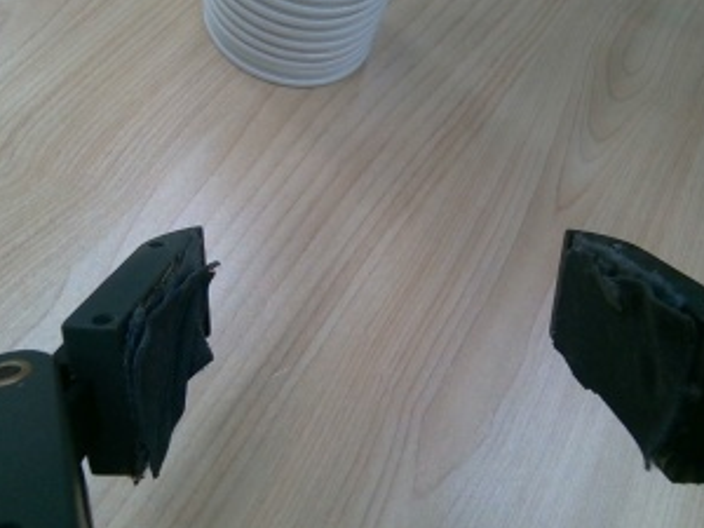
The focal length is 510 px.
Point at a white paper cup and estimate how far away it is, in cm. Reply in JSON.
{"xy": [292, 22], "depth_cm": 17.5}
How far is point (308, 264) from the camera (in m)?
0.179
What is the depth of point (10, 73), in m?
0.182
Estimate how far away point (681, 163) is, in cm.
23.6
